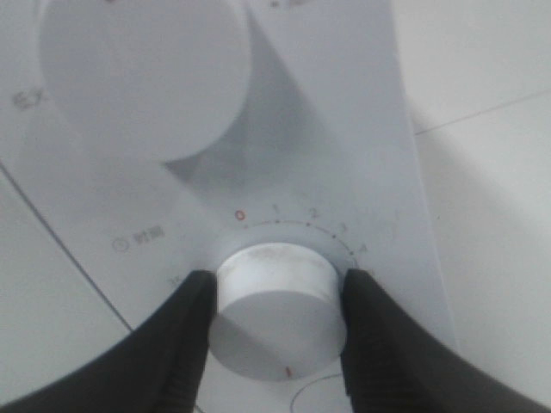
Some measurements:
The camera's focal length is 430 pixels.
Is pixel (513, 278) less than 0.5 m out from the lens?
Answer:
yes
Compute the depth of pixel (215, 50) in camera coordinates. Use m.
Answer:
around 0.074 m
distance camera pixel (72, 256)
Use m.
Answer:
around 0.115 m
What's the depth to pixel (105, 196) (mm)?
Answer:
around 106 mm
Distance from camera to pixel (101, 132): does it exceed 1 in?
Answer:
yes
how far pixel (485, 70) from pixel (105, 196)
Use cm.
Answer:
around 44.1 cm
